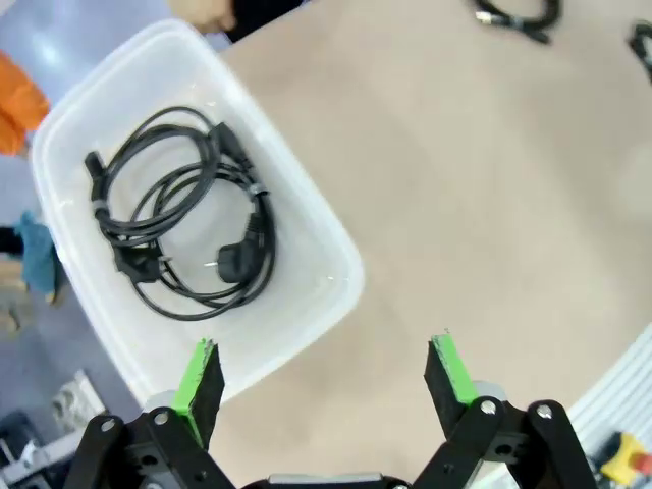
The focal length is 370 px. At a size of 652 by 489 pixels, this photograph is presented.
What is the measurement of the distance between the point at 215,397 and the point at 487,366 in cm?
31.7

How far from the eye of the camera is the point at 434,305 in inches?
14.22

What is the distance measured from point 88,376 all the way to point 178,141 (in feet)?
4.57

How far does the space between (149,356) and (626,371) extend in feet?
2.35

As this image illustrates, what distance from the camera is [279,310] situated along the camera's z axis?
36.7cm

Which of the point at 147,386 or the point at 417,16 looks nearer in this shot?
the point at 147,386

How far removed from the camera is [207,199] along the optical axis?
1.243 ft

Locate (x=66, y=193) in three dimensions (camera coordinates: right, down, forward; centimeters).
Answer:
(-26.4, -5.9, 30.8)

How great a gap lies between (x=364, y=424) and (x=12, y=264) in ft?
4.91

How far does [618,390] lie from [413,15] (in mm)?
680

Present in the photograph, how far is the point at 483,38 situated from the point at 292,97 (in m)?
0.25

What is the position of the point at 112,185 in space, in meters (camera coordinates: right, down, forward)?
(-0.255, -0.078, 0.387)

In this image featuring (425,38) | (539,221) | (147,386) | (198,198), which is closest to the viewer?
(147,386)

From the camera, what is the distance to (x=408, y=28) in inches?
15.29

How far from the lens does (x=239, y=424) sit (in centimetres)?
36.4

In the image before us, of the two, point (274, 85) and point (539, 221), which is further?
point (274, 85)

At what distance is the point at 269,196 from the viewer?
37.3cm

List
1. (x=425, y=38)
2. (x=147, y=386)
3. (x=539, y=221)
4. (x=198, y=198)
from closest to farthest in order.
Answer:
(x=147, y=386) < (x=198, y=198) < (x=539, y=221) < (x=425, y=38)

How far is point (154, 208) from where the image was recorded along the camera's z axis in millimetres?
356

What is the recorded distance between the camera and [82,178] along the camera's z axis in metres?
0.35

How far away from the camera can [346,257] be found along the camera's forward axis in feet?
0.85

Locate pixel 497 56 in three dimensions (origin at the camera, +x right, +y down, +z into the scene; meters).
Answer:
(0.213, -0.241, 0.379)

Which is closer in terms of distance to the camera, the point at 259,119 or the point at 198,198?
the point at 259,119
